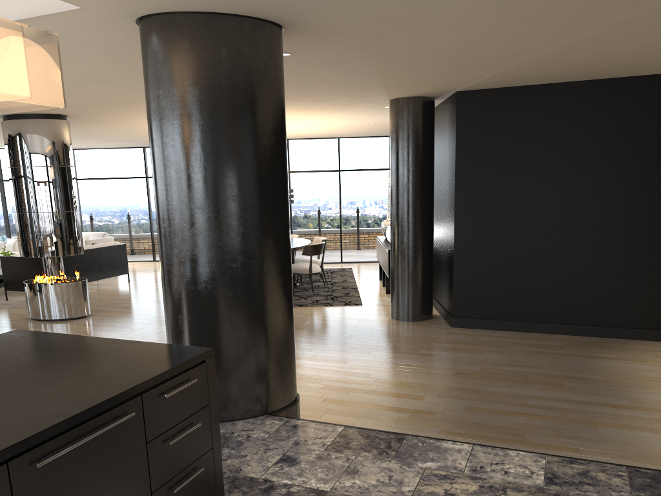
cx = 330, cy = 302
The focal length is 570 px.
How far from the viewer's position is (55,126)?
24.3ft

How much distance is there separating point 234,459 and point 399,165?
471 centimetres

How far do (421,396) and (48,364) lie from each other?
315cm

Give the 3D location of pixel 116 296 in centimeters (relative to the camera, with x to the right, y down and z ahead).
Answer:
(-361, -11, 962)

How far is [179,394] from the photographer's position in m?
2.24

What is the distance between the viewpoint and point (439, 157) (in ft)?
24.5

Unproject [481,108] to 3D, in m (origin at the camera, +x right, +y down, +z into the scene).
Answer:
(1.68, -2.16, 6.34)

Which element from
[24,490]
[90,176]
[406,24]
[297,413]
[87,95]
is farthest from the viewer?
[90,176]

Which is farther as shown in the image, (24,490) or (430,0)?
(430,0)

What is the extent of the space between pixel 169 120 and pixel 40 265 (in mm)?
6786

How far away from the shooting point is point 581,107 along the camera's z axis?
19.6ft

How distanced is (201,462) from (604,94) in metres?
5.59

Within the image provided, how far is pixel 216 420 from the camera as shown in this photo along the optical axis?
2.50 m

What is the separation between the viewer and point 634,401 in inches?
178

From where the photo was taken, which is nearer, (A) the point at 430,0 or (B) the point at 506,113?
(A) the point at 430,0

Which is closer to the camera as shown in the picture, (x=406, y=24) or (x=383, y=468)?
(x=383, y=468)

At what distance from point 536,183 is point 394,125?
182 centimetres

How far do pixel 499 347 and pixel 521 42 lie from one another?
3059mm

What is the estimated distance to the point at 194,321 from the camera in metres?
3.64

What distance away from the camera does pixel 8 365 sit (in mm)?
2291

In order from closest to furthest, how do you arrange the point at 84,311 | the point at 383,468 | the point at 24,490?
the point at 24,490
the point at 383,468
the point at 84,311

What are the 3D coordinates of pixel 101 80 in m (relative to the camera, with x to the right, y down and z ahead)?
(-2.10, -2.04, 5.23)

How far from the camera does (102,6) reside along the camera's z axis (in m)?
3.13
